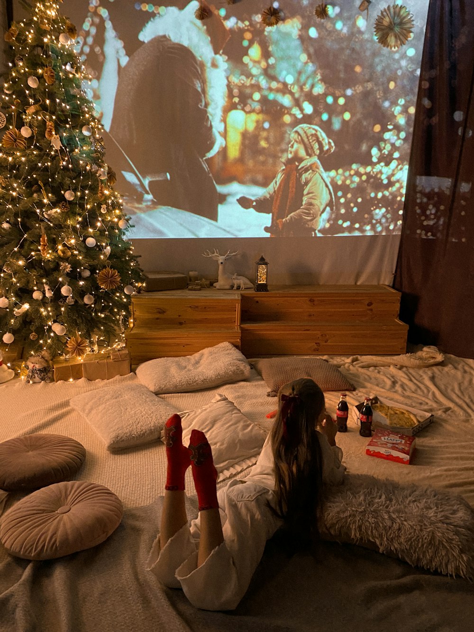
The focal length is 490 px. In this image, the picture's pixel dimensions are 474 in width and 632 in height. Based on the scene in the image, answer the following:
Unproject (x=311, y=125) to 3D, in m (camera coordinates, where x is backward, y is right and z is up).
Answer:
(-3.85, 0.59, 1.50)

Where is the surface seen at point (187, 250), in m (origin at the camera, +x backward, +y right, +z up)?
(-3.99, -0.40, 0.54)

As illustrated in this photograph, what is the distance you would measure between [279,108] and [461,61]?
1.31 meters

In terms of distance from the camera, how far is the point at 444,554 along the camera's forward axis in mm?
1476

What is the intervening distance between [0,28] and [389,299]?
3402mm

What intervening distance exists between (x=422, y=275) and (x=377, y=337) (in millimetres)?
665

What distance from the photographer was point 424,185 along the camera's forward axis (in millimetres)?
3799

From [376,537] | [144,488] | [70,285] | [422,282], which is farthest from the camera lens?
[422,282]

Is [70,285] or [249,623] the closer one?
[249,623]

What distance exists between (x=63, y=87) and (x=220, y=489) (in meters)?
2.53

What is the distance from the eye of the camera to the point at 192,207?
395cm

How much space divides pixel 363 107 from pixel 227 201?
129cm

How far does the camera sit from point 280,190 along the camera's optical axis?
3.96 m

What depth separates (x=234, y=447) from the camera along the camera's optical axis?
216cm

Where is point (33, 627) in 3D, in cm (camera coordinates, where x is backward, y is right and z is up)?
(-127, -53, -81)

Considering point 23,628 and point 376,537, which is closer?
point 23,628

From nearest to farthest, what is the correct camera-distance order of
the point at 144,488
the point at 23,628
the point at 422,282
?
the point at 23,628
the point at 144,488
the point at 422,282

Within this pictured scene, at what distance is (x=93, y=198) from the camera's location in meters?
3.04

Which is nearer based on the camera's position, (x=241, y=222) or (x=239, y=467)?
(x=239, y=467)

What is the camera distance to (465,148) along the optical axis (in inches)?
134

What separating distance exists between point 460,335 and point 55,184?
2912mm

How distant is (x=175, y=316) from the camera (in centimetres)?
355

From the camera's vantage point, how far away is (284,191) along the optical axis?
396 cm
